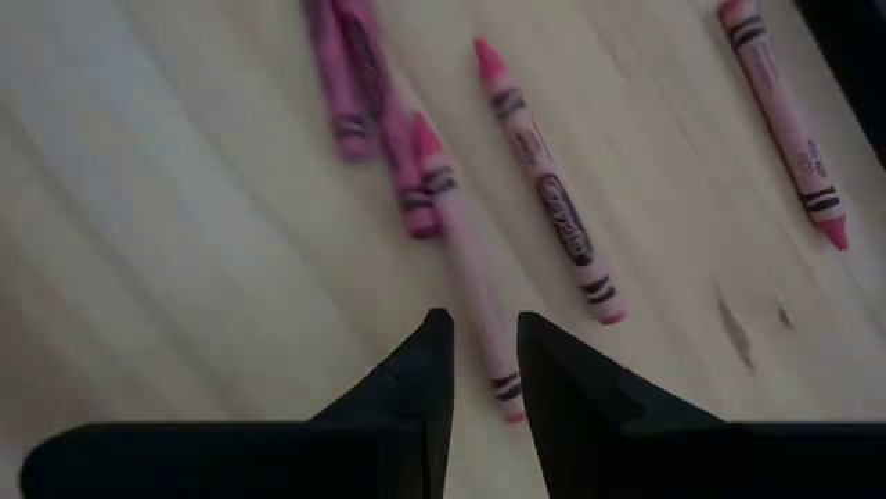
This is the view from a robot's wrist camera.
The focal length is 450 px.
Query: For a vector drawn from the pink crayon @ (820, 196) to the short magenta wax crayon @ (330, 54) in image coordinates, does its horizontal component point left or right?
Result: left
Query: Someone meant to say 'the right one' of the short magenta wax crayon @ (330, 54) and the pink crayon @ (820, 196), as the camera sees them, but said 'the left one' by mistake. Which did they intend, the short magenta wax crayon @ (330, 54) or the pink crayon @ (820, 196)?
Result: the pink crayon
